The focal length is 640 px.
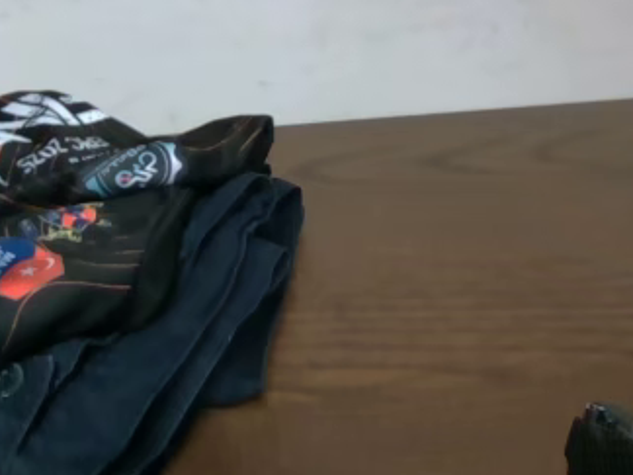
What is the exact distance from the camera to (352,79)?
0.598 metres

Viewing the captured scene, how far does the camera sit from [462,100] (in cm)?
62.8

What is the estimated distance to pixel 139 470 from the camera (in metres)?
0.245

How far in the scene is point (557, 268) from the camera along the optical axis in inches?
16.27

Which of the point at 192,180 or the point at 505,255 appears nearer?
the point at 192,180

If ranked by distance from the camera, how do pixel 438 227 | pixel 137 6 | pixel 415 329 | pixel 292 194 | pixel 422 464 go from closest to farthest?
pixel 422 464, pixel 415 329, pixel 292 194, pixel 438 227, pixel 137 6

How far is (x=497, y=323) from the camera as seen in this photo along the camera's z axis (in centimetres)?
37.1

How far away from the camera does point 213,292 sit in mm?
299

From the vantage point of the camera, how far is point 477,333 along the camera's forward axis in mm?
365

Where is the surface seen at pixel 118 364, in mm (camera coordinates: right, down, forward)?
(-82, 52, 257)

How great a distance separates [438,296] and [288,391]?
0.384 ft

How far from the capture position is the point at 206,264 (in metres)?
0.308

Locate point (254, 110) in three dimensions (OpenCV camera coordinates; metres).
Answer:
(-0.060, -0.121, 0.600)

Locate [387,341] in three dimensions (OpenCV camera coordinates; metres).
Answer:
(0.039, 0.057, 0.359)

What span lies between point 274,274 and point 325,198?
16.5cm

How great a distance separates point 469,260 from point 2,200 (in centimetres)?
28.3

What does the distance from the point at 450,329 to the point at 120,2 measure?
388mm

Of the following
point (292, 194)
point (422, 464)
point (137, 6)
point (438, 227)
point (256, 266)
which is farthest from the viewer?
point (137, 6)

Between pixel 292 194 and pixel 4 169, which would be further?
pixel 292 194

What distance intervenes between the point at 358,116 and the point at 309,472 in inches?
15.84

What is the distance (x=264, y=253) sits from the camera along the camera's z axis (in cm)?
33.6

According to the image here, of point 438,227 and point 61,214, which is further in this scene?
point 438,227

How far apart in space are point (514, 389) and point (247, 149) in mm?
194
